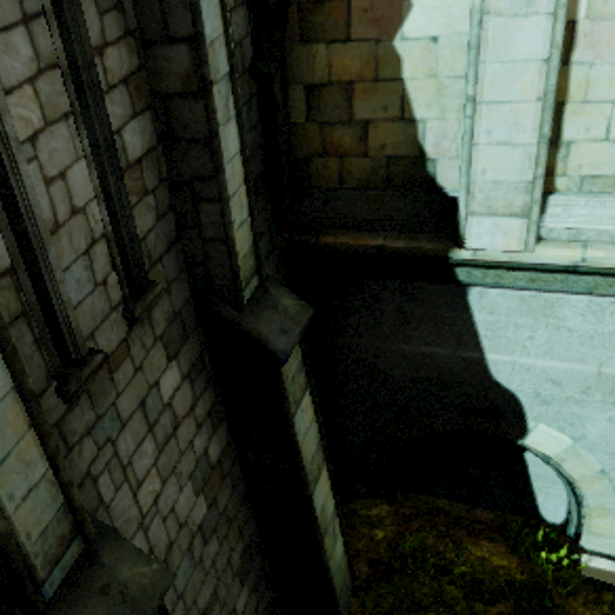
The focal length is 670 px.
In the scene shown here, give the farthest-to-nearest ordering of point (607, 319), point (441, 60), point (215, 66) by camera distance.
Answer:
point (607, 319) → point (441, 60) → point (215, 66)

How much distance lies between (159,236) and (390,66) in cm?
335

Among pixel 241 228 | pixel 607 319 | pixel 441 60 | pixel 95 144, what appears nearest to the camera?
pixel 95 144

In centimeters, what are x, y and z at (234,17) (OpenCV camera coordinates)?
(-75, -277, 663)

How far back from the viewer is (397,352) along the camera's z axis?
903cm

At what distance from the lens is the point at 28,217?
13.2 ft

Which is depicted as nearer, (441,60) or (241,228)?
(241,228)

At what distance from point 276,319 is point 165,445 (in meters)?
1.60

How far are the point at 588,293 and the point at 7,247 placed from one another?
6.22 meters

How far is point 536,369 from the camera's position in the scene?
8.58 meters

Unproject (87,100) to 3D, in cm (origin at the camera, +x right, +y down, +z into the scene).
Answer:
(-153, -142, 454)

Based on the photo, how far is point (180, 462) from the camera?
611cm

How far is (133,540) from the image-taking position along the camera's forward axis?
5.40 metres

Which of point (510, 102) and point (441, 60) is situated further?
point (441, 60)

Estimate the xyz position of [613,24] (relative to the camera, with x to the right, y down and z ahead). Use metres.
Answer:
(2.67, -2.52, 6.71)

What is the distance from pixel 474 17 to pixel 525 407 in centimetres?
473

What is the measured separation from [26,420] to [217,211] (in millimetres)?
2736

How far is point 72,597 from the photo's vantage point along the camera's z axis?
3.84m

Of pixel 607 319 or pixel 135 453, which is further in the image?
pixel 607 319

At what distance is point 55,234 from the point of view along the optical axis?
167 inches

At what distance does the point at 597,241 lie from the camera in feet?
24.3

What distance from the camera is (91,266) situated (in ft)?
15.3

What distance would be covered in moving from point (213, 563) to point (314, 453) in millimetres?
1627
